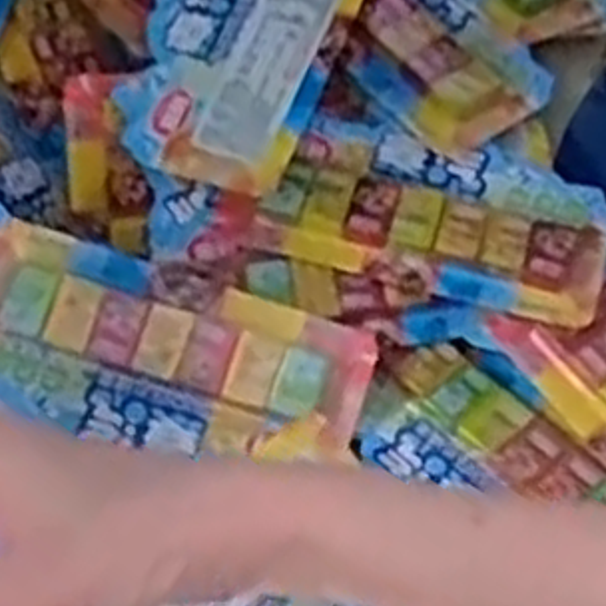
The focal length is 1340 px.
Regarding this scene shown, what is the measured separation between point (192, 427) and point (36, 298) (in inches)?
2.85

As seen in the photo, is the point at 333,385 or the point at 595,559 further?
the point at 333,385

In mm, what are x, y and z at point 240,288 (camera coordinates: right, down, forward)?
(-23, -5, 498)

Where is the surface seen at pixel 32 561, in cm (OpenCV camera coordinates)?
(-7.4, 7.0, 35.9)

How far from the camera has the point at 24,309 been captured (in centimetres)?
48.1

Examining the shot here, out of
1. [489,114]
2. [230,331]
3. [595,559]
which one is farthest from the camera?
[489,114]

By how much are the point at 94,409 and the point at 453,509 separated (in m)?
0.169

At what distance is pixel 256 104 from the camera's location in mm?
522

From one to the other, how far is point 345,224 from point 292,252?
0.023m

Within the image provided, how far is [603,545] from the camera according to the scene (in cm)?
34.6

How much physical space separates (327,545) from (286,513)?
0.58 inches

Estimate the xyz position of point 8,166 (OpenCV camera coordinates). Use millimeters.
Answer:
(-120, -55, 556)

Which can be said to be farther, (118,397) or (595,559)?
(118,397)

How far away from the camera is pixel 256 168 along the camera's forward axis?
513 millimetres

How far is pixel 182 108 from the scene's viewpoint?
1.733 feet

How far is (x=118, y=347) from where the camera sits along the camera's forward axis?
0.480 meters

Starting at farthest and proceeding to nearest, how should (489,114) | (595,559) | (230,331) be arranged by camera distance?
(489,114)
(230,331)
(595,559)

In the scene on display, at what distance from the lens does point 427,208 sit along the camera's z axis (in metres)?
0.502

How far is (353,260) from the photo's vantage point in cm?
50.2

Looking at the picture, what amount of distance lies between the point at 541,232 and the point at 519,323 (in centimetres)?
3.5

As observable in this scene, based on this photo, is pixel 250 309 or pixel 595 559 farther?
pixel 250 309

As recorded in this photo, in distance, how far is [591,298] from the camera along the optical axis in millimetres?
496

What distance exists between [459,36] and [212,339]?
176mm
